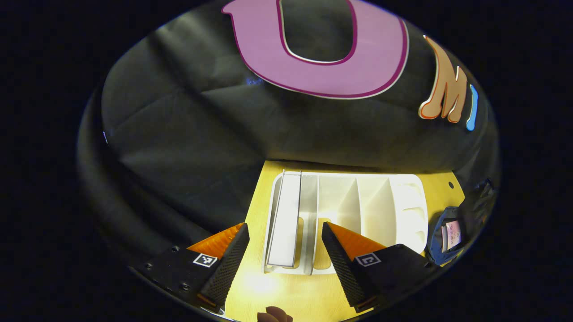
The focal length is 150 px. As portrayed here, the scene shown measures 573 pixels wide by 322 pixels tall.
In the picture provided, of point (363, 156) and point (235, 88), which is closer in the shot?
point (235, 88)

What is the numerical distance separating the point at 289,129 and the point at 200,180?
360 mm

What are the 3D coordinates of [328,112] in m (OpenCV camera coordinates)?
(0.093, -0.129, 0.291)

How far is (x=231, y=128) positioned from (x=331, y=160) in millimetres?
307

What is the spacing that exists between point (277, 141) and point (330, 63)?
0.261 meters

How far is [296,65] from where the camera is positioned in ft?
0.641

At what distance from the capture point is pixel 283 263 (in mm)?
125

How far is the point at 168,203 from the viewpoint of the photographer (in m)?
0.388

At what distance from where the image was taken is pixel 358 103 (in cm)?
25.8

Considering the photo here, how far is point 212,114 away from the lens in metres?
0.301

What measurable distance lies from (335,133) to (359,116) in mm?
80

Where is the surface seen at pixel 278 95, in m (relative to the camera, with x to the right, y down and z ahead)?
(-0.018, -0.163, 0.271)

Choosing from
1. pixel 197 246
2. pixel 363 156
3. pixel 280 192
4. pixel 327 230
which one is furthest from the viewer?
pixel 363 156

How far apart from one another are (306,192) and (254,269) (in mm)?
263

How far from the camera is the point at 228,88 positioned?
254mm

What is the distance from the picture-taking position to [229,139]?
0.371m

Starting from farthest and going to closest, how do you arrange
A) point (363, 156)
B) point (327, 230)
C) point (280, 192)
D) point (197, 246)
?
point (363, 156) → point (280, 192) → point (327, 230) → point (197, 246)

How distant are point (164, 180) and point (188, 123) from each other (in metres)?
0.239

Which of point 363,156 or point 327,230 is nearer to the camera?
point 327,230

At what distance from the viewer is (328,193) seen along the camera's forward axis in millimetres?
330

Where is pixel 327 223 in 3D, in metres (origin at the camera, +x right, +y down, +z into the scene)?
(0.041, 0.070, 0.131)

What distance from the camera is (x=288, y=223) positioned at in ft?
0.563

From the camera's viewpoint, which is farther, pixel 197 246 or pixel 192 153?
pixel 192 153
